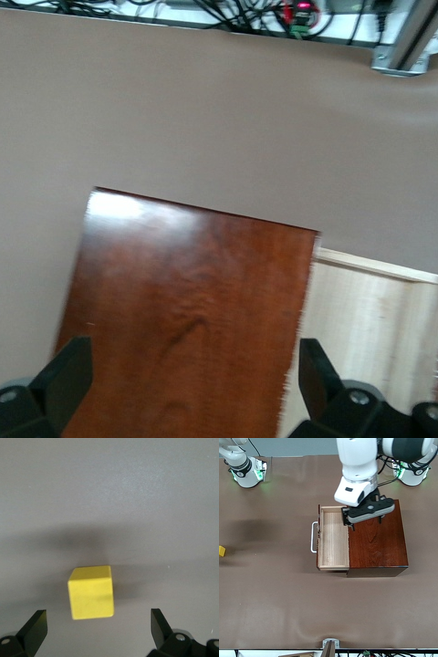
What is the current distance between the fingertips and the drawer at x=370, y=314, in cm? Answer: 32.5 cm
